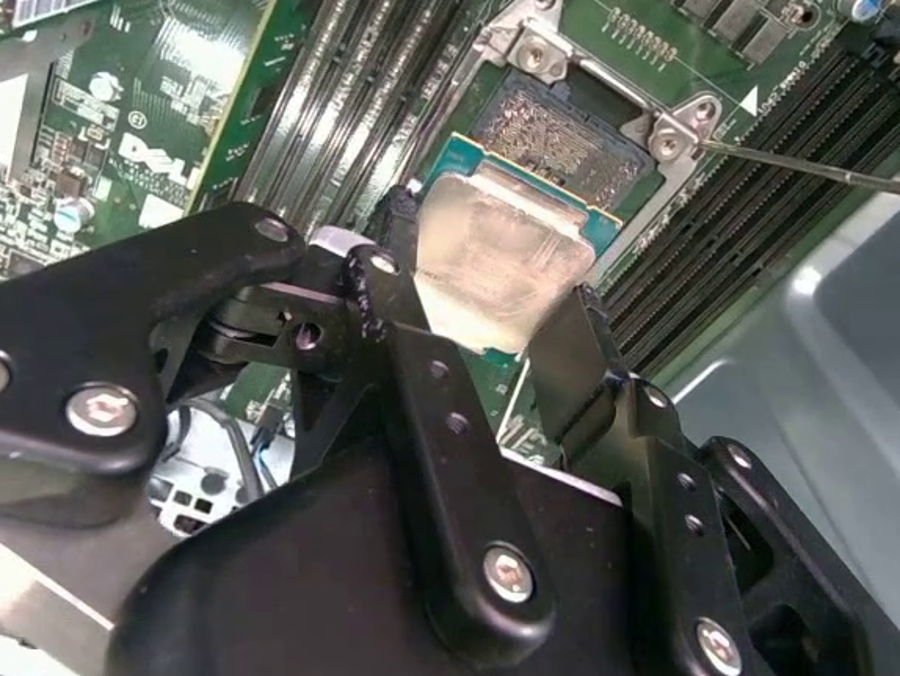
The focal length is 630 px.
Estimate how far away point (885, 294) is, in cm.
17.7
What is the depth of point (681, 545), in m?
0.08
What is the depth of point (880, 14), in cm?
15.7
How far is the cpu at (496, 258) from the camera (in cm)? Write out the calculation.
True size ≈ 4.0 cm
Edges: (418, 217), (562, 293)
Apparent size = √((562 - 418)² + (293 - 217)²) = 163 px
Distance = focal length × true size / apparent size = 630 × 4.0 / 163 = 15.5 cm
